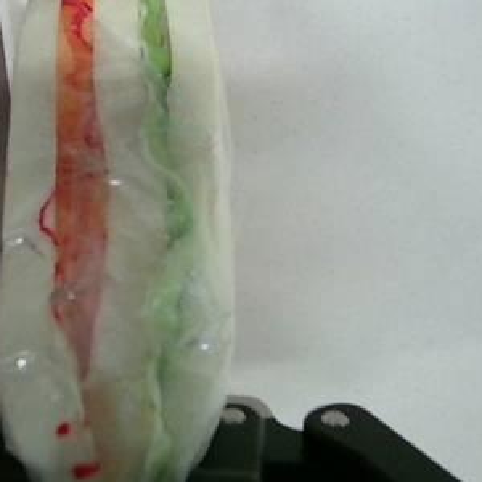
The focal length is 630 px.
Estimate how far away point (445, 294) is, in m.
0.239
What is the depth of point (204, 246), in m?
0.108
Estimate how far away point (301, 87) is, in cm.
22.4
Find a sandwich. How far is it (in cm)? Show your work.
Position in the image: (114, 232)
Edges: (2, 241), (233, 254)
Span in the image = sqrt((233 - 2)^2 + (254 - 241)^2) = 231 px
Actual span ≈ 4.0 cm
Distance = focal length * actual span / span in the image = 630 * 4.0 / 231 = 10.9 cm
